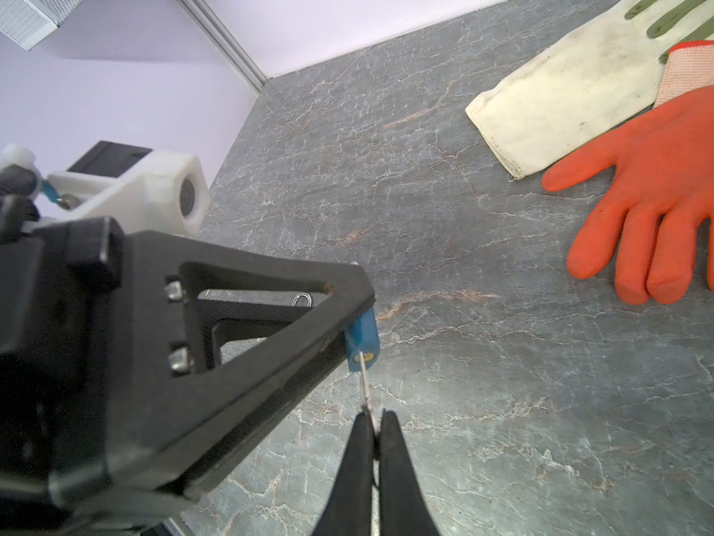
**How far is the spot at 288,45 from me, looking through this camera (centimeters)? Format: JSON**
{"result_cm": 64.7}

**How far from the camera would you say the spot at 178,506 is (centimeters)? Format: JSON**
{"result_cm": 9.7}

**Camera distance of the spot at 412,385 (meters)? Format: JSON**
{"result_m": 0.273}

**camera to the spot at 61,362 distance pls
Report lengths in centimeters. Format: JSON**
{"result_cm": 6.9}

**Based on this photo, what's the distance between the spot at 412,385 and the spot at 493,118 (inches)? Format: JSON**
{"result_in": 11.1}

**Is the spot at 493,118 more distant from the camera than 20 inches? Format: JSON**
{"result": false}

